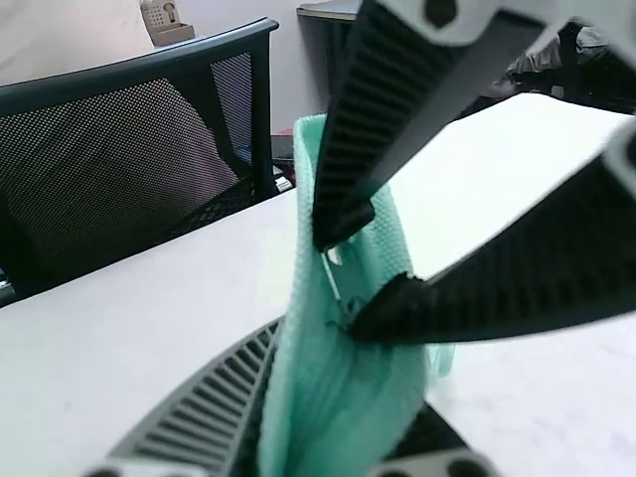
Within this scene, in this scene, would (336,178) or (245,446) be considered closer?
(245,446)

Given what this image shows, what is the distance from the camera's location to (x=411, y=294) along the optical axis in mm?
105

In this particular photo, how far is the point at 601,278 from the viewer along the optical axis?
78 mm

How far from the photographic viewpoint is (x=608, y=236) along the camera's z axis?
76 mm

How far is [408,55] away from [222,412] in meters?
0.08

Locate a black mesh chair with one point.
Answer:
(130, 149)

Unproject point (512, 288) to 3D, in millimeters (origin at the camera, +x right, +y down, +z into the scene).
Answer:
(40, 11, 88)

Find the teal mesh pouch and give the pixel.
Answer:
(338, 398)

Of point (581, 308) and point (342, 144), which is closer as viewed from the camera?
point (581, 308)

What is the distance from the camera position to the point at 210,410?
8.6 cm

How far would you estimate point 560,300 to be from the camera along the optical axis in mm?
83

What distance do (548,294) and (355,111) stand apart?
5.9cm

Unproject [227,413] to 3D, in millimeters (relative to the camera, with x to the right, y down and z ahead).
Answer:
(-15, 34, 86)

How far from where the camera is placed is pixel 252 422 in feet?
0.28

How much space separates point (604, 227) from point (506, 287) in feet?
0.07

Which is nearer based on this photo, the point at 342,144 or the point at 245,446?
the point at 245,446

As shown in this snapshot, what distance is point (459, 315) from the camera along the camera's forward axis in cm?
9.9

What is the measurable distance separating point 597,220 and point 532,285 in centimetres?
1.6

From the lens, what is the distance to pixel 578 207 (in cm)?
8.0
